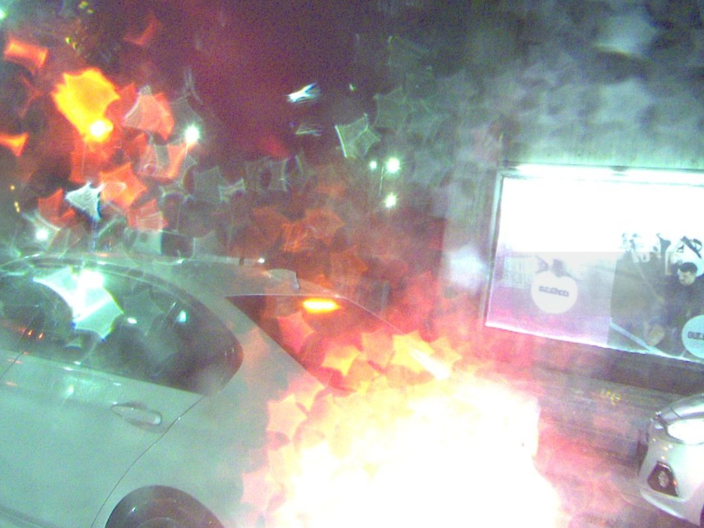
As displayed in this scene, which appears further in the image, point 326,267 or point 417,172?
point 417,172

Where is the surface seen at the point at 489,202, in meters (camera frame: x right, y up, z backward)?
(2.35, 1.02, -11.17)

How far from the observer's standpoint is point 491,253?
11.0 metres

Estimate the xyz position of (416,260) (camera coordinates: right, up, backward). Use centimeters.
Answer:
(149, 8, -1515)

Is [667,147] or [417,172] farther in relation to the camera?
[417,172]

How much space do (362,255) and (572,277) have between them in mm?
6827

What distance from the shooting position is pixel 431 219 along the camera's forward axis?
55.8ft

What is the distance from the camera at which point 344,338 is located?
9.77 ft

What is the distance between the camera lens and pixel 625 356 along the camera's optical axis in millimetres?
10089

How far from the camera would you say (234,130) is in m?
28.3

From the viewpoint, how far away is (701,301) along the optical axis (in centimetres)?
974

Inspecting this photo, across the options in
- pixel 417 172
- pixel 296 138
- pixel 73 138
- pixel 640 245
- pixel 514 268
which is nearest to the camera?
pixel 640 245

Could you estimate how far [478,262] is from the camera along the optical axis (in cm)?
1125

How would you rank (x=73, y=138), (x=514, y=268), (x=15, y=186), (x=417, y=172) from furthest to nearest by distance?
(x=73, y=138), (x=15, y=186), (x=417, y=172), (x=514, y=268)

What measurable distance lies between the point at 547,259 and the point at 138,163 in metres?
7.78

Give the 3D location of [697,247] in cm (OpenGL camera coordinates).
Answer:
(507, 23, -978)

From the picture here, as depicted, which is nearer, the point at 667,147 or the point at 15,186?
the point at 667,147

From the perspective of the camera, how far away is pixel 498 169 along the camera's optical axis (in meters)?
11.1

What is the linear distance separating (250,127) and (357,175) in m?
12.0

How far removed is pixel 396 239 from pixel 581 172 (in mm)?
6518

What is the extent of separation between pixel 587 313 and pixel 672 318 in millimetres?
1172

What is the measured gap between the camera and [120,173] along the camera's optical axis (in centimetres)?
1213

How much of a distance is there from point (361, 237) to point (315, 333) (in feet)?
48.0
